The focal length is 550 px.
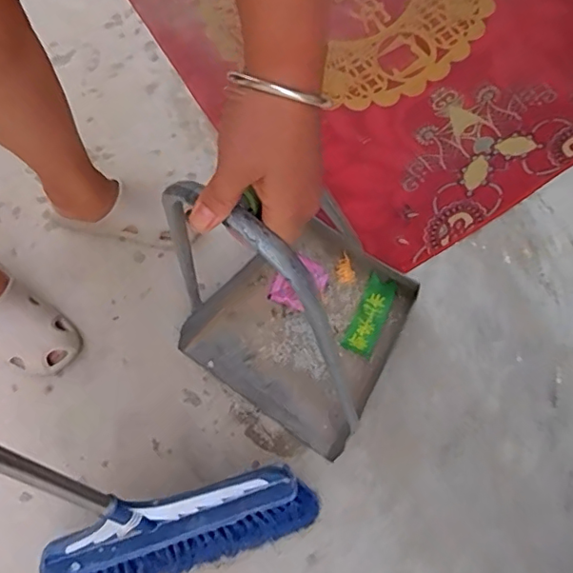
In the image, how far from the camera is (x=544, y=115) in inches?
40.54

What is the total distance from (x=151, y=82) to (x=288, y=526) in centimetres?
84.1

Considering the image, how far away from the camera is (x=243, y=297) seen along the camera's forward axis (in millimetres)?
950

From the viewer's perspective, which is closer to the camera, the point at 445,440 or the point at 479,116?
the point at 445,440

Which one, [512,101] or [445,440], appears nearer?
[445,440]

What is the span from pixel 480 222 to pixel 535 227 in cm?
9.8

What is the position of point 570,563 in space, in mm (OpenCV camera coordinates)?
(429, 417, 828)

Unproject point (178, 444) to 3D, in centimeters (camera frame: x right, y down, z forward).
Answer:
(-17.2, 25.2, 87.3)

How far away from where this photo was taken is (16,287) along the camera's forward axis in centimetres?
88.8

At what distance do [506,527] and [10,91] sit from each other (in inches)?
36.15

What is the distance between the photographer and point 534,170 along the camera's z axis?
102.3cm

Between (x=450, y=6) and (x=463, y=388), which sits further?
(x=450, y=6)

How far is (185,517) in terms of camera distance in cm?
67.9

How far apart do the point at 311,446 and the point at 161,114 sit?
0.670m

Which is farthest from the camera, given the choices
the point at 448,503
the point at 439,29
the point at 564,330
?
the point at 439,29

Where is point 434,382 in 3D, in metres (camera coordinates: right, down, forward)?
(0.245, 0.158, 0.907)

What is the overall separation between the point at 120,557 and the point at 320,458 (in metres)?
0.333

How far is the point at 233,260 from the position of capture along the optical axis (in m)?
0.923

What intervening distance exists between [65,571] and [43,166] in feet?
1.787

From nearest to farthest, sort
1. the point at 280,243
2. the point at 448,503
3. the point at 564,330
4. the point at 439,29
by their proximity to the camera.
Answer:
1. the point at 280,243
2. the point at 448,503
3. the point at 564,330
4. the point at 439,29

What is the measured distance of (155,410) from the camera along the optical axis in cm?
89.2

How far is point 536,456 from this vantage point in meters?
0.888

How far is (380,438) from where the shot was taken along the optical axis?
0.879 meters
